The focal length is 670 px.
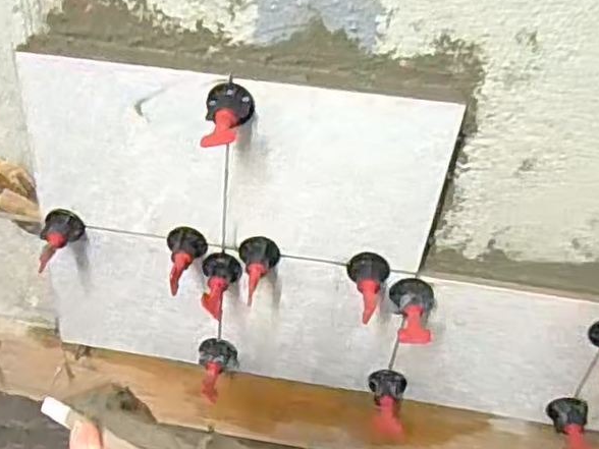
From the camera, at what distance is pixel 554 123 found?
45.7 centimetres

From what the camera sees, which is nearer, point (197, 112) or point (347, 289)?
point (197, 112)

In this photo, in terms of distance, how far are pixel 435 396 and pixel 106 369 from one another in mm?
310

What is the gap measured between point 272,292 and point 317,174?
0.13 m

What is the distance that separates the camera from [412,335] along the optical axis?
0.51m

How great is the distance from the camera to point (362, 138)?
45.1 cm

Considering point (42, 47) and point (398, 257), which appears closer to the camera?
point (42, 47)

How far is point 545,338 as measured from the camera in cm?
56.4

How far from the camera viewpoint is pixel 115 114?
1.492ft

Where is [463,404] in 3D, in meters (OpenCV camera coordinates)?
(0.144, 0.160, 0.628)

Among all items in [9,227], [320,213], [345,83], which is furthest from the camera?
[9,227]

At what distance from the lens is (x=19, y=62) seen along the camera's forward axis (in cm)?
43.3

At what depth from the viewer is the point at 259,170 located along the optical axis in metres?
0.47

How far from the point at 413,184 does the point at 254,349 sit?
224 mm

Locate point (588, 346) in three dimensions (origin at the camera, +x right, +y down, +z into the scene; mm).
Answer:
(223, 94, 556)

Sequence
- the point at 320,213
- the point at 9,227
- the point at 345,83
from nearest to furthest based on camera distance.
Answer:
the point at 345,83 → the point at 320,213 → the point at 9,227

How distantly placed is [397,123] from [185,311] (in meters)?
0.26

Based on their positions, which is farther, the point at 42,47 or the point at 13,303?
the point at 13,303

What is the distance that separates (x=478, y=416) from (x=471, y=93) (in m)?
0.33

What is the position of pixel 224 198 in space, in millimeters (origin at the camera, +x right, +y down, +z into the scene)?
(-56, -20, 497)

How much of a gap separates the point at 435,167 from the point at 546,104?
80mm

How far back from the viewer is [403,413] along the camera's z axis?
0.65 meters

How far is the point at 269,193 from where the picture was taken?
490 mm
